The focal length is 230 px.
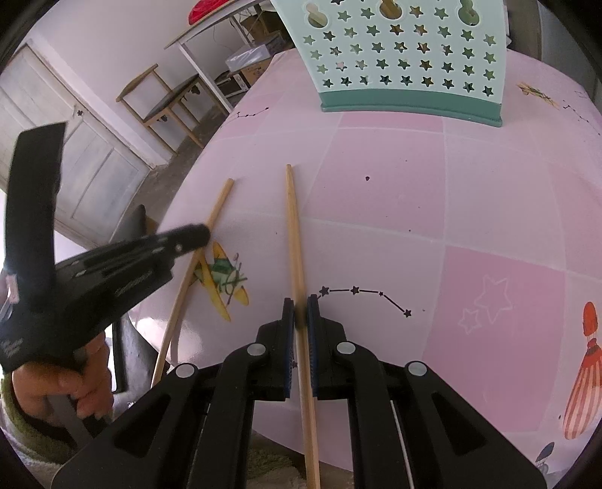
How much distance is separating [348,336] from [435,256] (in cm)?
6.3

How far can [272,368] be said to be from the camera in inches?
2.86

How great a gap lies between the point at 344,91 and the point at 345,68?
25mm

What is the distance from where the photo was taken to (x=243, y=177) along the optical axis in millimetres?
201

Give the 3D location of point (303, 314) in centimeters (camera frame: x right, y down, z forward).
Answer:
(0.3, 3.6, 12.3)

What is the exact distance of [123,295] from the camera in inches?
3.25

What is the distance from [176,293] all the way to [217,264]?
50 mm

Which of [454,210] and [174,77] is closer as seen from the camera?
[454,210]

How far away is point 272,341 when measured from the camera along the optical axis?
8.7cm

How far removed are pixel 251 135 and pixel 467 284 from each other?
24.2 cm

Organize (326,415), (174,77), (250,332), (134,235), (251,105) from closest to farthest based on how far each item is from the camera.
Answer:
(326,415), (250,332), (251,105), (134,235), (174,77)

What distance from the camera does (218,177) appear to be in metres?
0.219

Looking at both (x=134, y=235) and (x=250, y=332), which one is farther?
(x=134, y=235)

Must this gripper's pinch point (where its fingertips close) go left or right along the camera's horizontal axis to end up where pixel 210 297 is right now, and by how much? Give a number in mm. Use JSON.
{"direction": "left", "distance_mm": 64}

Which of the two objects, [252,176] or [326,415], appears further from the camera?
[252,176]

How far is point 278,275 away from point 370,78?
0.172 metres

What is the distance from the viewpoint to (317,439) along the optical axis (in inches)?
3.55

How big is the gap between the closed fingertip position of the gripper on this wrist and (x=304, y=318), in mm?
8

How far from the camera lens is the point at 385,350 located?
0.101m

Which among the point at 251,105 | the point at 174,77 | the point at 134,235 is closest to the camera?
the point at 251,105

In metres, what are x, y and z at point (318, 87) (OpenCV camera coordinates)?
(0.018, -0.147, 0.174)

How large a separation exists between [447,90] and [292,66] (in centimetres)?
29.2

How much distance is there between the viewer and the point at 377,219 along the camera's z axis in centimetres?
13.2

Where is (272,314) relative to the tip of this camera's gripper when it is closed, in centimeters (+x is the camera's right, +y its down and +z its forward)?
(-1.6, 0.2, 0.4)

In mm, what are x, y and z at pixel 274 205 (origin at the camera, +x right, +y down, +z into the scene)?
(-17, -32, 169)

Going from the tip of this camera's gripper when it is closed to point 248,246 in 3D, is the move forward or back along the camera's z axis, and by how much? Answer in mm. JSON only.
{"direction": "forward", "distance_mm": 32}

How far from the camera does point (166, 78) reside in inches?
44.91
